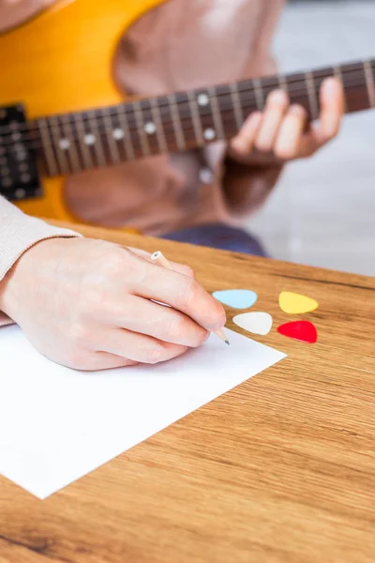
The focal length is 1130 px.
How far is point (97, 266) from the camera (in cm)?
70.3
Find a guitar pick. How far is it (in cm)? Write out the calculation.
Pixel: (236, 297)
Opposite edges: (212, 295), (257, 298)
Apparent size = √((257 − 212)² + (298 − 295)²) = 45 px
True size ≈ 3.1 cm
Depth = focal length × true size ÷ apparent size = 1130 × 3.1 ÷ 45 = 77.8 cm
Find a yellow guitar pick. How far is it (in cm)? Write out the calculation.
Pixel: (296, 303)
Opposite edges: (278, 299), (317, 307)
Apparent size = √((317 − 278)² + (307 − 299)²) = 40 px
True size ≈ 2.6 cm
Depth = focal length × true size ÷ apparent size = 1130 × 2.6 ÷ 40 = 73.5 cm
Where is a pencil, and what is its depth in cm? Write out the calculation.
Pixel: (168, 266)
Opposite edges: (155, 252), (229, 344)
Apparent size = √((229 − 155)² + (344 − 252)²) = 118 px
True size ≈ 7.4 cm
Depth = focal length × true size ÷ apparent size = 1130 × 7.4 ÷ 118 = 70.9 cm
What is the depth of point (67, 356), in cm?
70.9
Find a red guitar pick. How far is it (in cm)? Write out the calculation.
Pixel: (300, 331)
Opposite edges: (278, 327), (317, 335)
Apparent size = √((317 − 278)² + (335 − 327)²) = 40 px
True size ≈ 2.6 cm
Depth = focal length × true size ÷ apparent size = 1130 × 2.6 ÷ 40 = 73.5 cm
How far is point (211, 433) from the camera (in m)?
0.642
